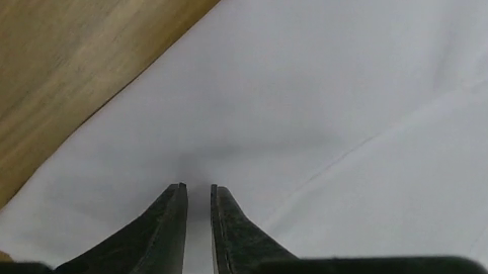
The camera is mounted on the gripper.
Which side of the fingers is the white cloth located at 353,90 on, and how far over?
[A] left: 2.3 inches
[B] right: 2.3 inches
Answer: B
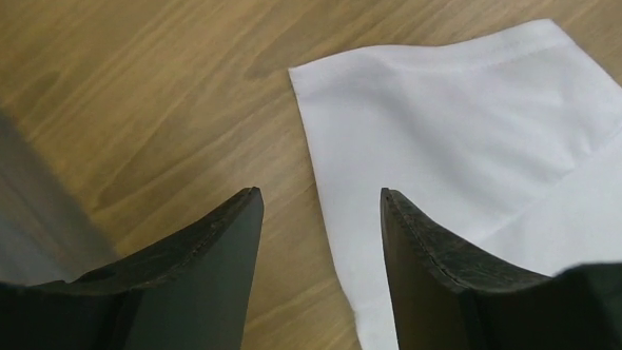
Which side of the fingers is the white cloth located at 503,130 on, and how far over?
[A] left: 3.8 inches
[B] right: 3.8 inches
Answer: B
